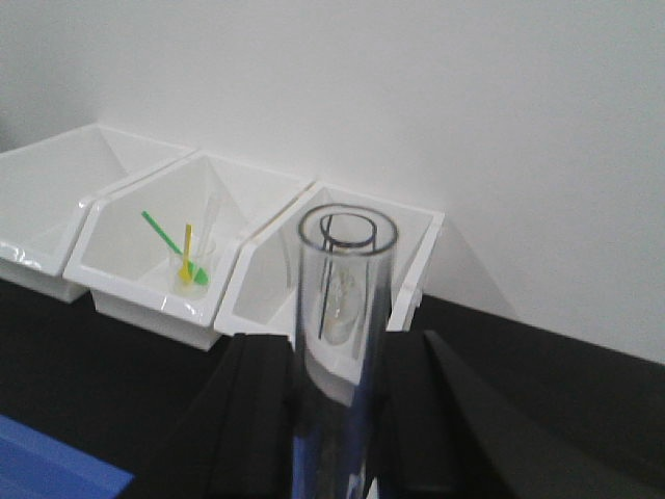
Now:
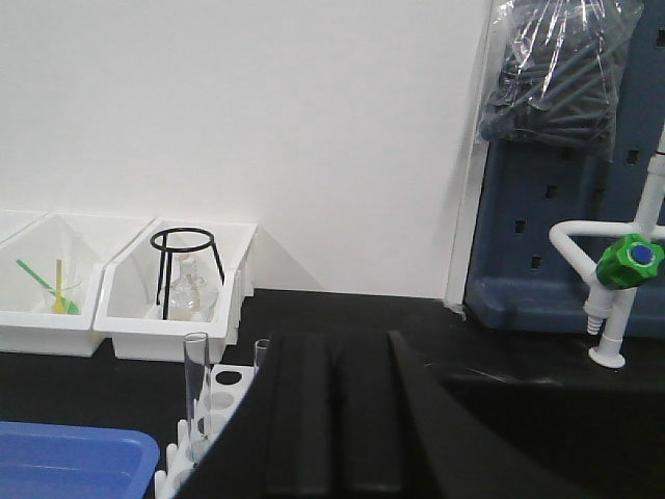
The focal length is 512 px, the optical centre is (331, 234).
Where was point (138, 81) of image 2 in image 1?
out of view
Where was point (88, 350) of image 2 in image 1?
[206, 344]
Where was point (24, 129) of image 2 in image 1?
[182, 44]
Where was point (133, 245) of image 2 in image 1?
[283, 218]
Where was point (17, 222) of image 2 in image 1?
[161, 157]
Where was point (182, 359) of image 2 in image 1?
hidden
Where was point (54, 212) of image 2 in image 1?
[202, 152]
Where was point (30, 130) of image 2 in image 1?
[189, 46]
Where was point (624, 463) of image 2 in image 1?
out of view
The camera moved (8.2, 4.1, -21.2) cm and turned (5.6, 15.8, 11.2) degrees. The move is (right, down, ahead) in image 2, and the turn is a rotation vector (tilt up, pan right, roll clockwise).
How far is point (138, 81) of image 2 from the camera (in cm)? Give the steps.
In image 1: out of view, so can't triangulate
Estimated depth ≈ 73.5 cm
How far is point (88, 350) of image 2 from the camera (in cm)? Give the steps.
In image 1: (206, 344)
Lens distortion: small
Corrected for the turn = (206, 344) rotated by (-5.6, -15.8, -11.2) degrees = (69, 454)
Parallax in y = 454 − 350 = 104 px
Pixels from centre = 454 − 234 = 220 px
Depth = (focal length × move down − pixels from centre × move ahead) / parallax = (512 × 4.1 − 220 × (-21.2)) / 104 = (2099.2 − (-4664)) / 104 = 6763.2 / 104 = 65.0 cm
